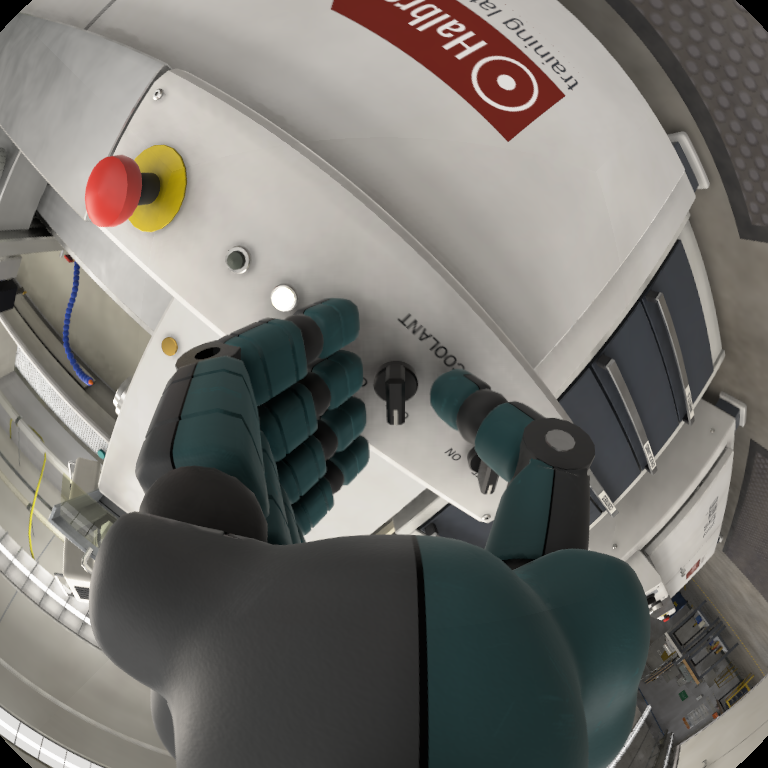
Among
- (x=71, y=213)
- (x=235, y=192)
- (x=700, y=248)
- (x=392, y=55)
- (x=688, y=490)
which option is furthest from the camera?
(x=688, y=490)

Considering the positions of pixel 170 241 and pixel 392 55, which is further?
pixel 392 55

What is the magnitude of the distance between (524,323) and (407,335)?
0.167m

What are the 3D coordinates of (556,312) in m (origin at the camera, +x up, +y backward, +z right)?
(0.073, -0.281, 0.175)

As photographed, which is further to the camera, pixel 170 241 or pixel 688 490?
pixel 688 490

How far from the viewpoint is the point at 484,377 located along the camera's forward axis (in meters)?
0.185

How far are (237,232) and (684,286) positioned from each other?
2.378 feet

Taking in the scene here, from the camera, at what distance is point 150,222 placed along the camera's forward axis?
0.135 meters

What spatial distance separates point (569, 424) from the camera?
116 mm

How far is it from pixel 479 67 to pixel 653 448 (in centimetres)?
78.9

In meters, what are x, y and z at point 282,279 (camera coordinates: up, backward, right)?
(0.057, -0.159, -0.055)

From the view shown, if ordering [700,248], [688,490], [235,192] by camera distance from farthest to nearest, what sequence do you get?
1. [688,490]
2. [700,248]
3. [235,192]

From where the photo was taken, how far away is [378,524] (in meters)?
0.425

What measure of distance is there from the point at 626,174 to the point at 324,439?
1.369ft

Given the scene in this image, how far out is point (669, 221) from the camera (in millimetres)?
282

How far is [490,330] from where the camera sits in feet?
0.572

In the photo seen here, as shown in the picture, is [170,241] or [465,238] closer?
[170,241]

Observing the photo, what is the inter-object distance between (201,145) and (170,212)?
43mm

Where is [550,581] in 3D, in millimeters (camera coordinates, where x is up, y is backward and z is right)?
(-33, -40, 28)

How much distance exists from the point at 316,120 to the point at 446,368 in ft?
0.758

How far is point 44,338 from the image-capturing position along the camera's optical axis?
53.7 cm

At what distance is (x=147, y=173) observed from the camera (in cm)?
11.2

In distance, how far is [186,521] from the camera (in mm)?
40
